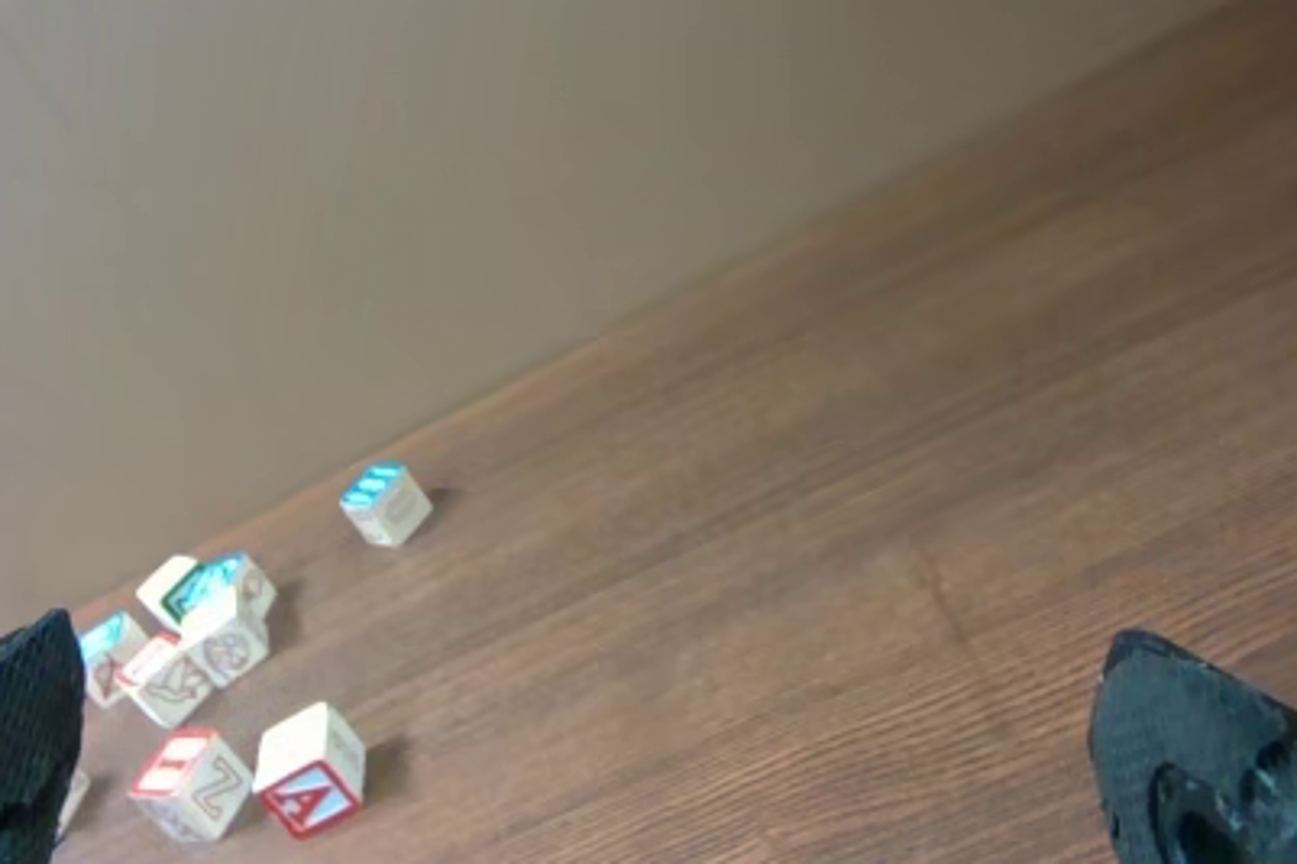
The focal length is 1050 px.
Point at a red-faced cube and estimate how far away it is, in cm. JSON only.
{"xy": [315, 762], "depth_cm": 37.6}
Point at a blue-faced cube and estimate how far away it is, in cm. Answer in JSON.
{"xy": [386, 506], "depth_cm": 54.0}
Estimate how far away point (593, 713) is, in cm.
37.0
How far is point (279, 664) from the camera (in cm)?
50.0
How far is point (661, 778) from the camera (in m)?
0.330
